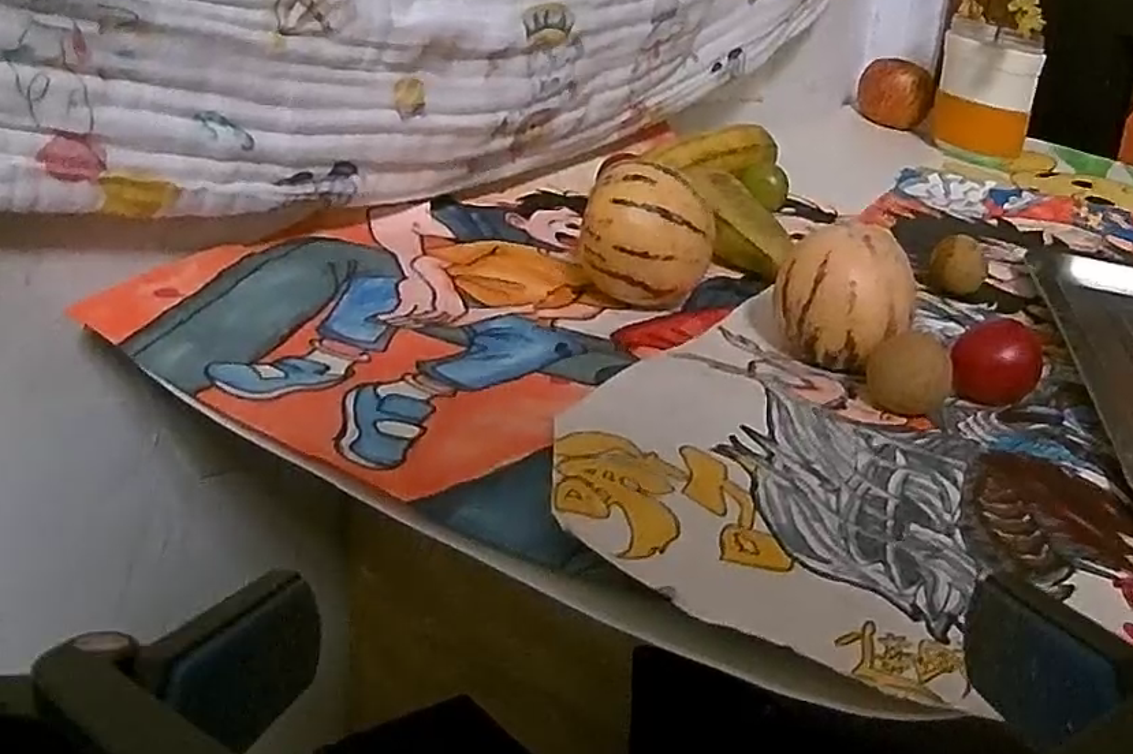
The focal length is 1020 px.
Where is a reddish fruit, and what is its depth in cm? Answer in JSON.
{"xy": [999, 354], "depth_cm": 33.0}
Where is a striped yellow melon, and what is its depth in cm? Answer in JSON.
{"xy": [649, 231], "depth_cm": 35.0}
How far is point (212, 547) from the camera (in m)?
0.346
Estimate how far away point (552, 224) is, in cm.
44.9
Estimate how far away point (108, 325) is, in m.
0.277
